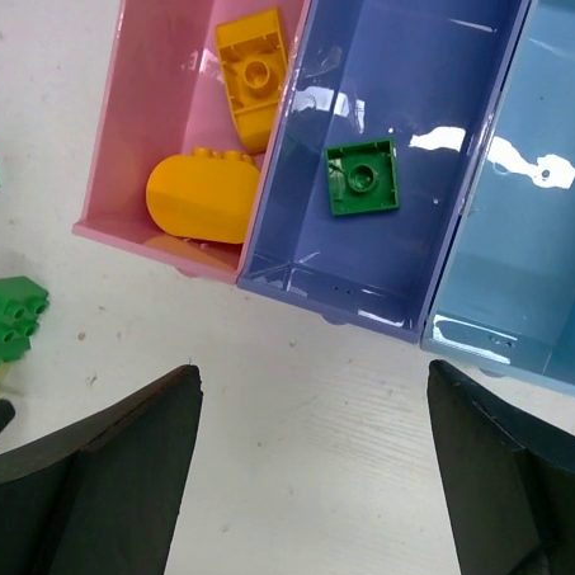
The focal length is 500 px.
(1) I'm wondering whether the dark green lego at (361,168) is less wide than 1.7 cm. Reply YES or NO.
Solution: NO
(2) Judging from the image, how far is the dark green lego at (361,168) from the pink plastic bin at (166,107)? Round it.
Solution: 10 cm
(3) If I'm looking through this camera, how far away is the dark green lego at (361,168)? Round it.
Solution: 23 cm
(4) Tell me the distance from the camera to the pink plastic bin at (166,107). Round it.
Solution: 24 cm
